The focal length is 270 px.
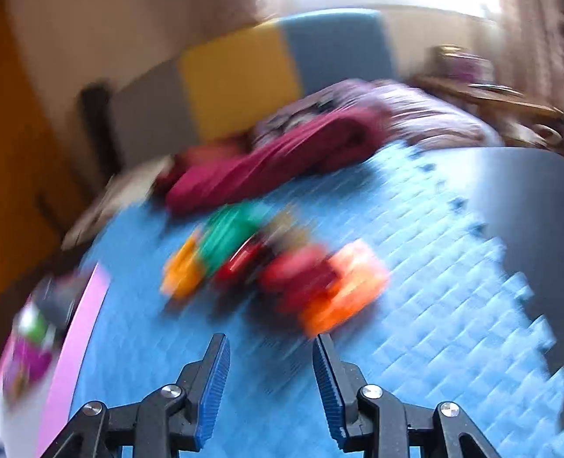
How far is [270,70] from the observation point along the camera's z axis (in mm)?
799

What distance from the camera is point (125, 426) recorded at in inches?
2.09

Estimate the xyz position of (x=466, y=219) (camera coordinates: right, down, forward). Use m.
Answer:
(0.182, -0.016, 0.222)

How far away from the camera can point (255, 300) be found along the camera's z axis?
206 mm

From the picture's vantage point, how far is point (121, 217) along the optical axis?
0.454 metres

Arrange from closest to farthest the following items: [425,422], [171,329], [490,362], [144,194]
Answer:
[425,422] < [490,362] < [171,329] < [144,194]

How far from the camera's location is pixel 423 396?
0.116 m

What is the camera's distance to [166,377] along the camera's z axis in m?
0.164

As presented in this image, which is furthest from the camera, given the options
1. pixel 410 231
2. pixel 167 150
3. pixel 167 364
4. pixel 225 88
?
pixel 167 150

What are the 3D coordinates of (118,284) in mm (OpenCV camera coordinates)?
(-196, 61, 276)

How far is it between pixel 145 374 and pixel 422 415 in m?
0.195

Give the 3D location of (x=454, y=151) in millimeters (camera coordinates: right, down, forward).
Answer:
(295, -144, 382)

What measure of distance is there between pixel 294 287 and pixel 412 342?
8.5cm

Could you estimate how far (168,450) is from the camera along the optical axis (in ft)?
0.148

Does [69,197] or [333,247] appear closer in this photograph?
[333,247]

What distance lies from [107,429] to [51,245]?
1348 mm

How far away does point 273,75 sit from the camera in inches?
31.77

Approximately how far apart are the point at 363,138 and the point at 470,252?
0.630ft

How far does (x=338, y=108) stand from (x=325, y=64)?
305mm

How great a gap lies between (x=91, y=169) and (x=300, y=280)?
60.99 inches

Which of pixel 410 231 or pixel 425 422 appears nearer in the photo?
pixel 425 422

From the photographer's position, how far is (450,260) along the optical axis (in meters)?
0.189

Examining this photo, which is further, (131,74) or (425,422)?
(131,74)
